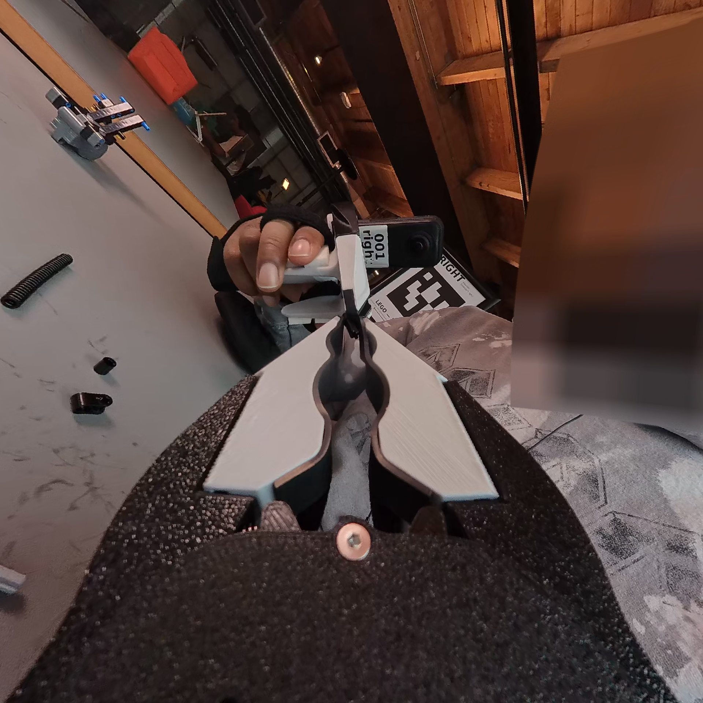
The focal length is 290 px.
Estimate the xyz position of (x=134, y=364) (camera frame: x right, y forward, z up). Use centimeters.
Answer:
(-14.5, 19.7, -0.9)

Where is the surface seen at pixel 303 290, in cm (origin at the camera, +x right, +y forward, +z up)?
(-3.9, 24.2, 5.0)

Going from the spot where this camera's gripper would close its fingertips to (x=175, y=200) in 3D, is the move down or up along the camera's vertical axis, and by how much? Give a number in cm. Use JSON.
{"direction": "up", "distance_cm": 26.3}

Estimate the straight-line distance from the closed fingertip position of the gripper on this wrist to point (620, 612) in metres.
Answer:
0.127

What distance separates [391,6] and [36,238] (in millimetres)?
4253

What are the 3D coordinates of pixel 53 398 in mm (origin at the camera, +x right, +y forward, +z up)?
(-141, 140, -22)

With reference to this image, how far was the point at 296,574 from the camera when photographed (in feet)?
0.156

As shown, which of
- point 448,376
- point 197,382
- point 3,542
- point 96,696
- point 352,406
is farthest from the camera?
point 352,406

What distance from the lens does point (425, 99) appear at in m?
3.375

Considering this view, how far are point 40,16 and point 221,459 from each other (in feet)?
2.650

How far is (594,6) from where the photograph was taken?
207.4 centimetres

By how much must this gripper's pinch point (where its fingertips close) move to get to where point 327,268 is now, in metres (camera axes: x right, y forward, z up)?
(-0.015, 0.027, 0.036)

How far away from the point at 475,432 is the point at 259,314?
31.3cm

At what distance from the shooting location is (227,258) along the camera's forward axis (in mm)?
233

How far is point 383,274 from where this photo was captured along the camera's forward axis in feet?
4.073

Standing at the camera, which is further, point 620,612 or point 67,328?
point 67,328

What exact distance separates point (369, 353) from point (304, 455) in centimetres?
5.2

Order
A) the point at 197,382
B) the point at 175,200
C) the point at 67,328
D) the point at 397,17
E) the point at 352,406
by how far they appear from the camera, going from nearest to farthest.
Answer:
1. the point at 67,328
2. the point at 197,382
3. the point at 352,406
4. the point at 175,200
5. the point at 397,17

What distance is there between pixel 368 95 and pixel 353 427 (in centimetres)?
477.5

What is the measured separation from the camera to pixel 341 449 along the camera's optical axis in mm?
307

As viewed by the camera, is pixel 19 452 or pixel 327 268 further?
pixel 327 268

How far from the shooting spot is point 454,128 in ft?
12.111

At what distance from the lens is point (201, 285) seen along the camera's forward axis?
0.384 meters

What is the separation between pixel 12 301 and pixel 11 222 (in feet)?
0.270

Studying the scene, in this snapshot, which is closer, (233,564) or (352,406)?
(233,564)

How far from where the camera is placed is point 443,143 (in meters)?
3.714

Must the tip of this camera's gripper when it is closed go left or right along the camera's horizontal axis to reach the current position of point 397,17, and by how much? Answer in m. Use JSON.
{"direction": "right", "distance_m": 0.456}
